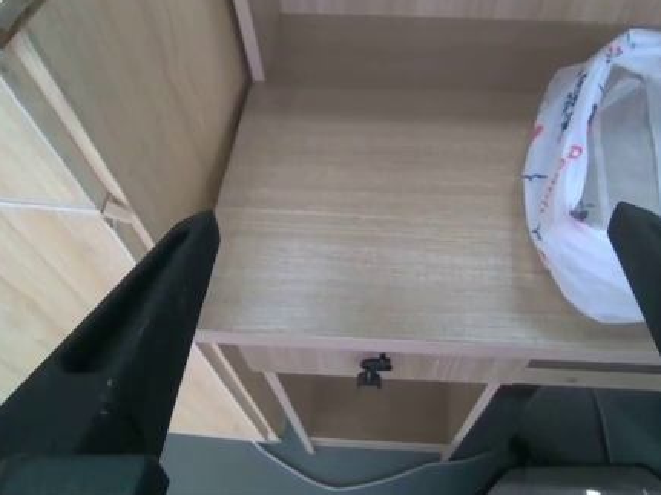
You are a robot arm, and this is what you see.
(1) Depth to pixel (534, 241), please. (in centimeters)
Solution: It's about 42.7 centimeters away.
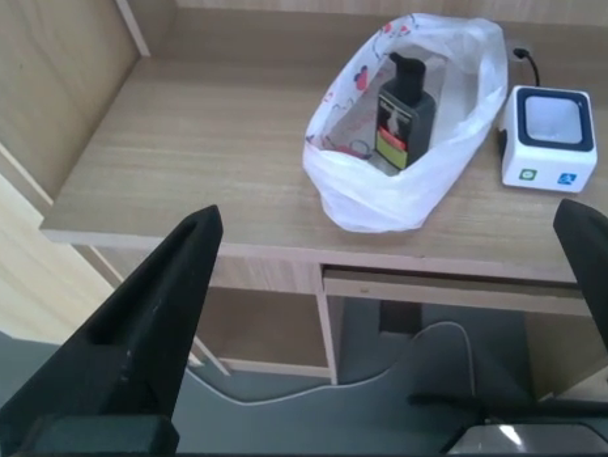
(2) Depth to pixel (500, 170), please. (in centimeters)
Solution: It's about 50.9 centimeters away.
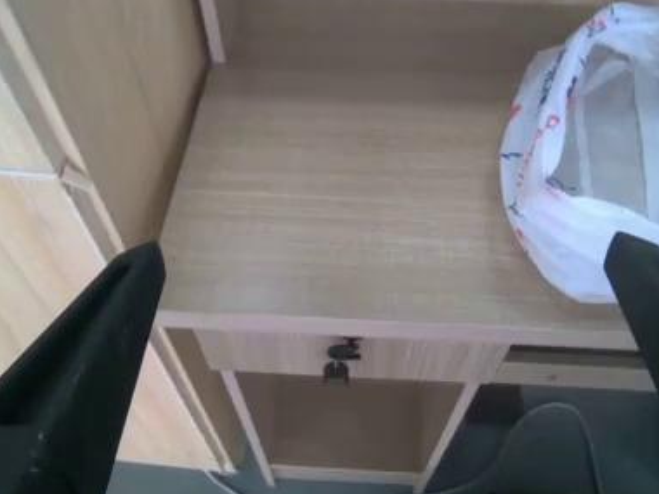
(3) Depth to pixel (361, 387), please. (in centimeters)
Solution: It's about 103.4 centimeters away.
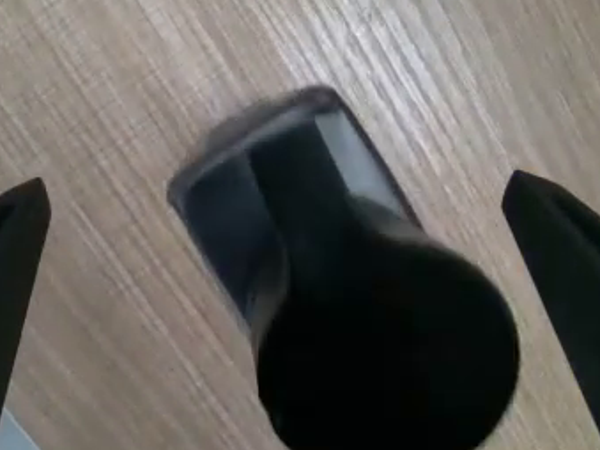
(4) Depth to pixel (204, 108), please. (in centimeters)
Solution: It's about 18.3 centimeters away.
